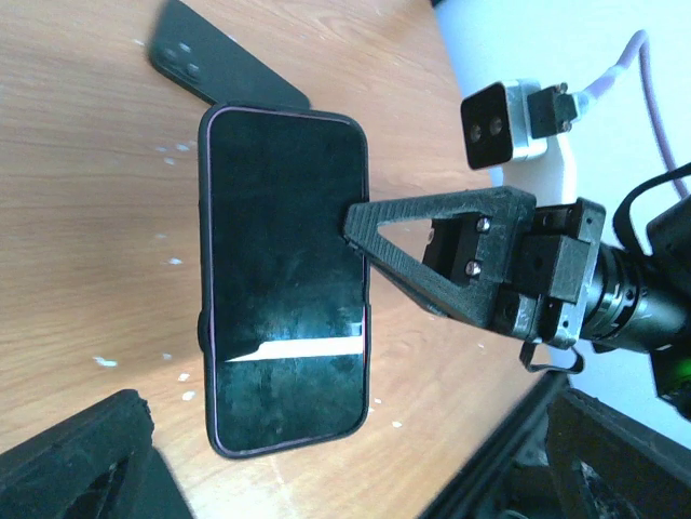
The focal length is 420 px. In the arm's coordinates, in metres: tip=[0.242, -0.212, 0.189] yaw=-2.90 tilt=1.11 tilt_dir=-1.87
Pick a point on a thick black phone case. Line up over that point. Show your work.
Thick black phone case: at (190, 51)
Spot straight below the gripper: (89, 438)
Gap right in the picture ≈ 0.002 m
Gap up in the picture ≈ 0.269 m
Picture right, in the arm's axes = (cos(yaw), sin(yaw)) = (cos(-2.90), sin(-2.90)) = (-0.971, -0.239)
Picture up, in the arm's axes = (-sin(yaw), cos(yaw)) = (0.239, -0.971)
Move = gap right * picture right + gap up * picture up = 0.002 * (-0.971, -0.239) + 0.269 * (0.239, -0.971) = (0.062, -0.262) m
Goal = tip + move = (0.242, -0.212) + (0.062, -0.262) = (0.304, -0.474) m
Distance to move = sqrt(0.062^2 + (-0.262)^2) = 0.269 m
Lined up already (within 0.02 m)? 0.269 >= 0.02, so no
